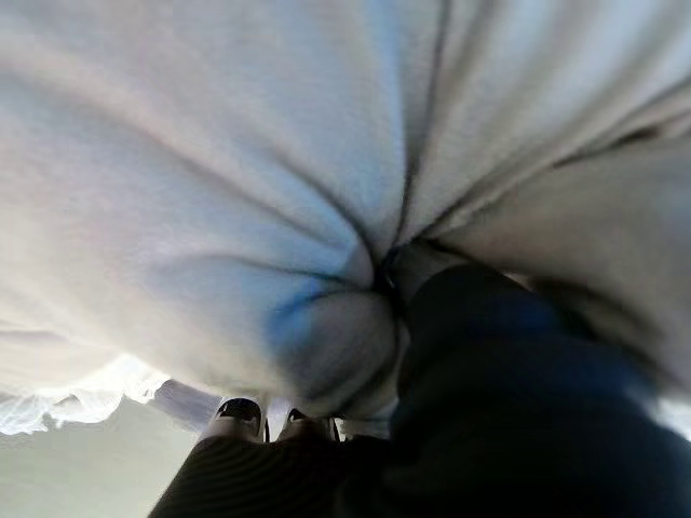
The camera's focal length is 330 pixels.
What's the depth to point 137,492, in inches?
20.3
